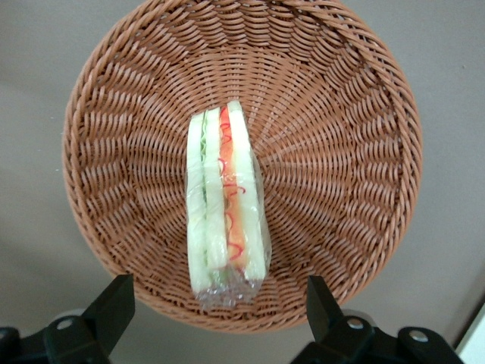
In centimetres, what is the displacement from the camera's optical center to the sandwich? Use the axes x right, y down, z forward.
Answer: (-1.2, 1.5, 19.5)
